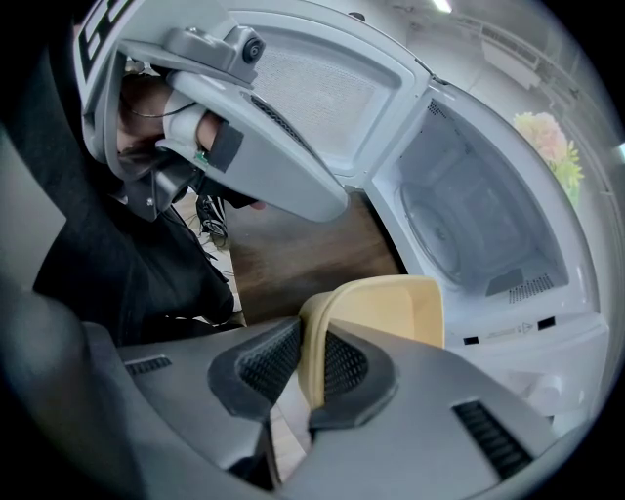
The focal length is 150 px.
range to the surface at (423,263)	8.0 inches
deeper object, the surface at (302,332) vs the surface at (370,253)	the surface at (370,253)
the surface at (394,226) observed depth	9.3 inches
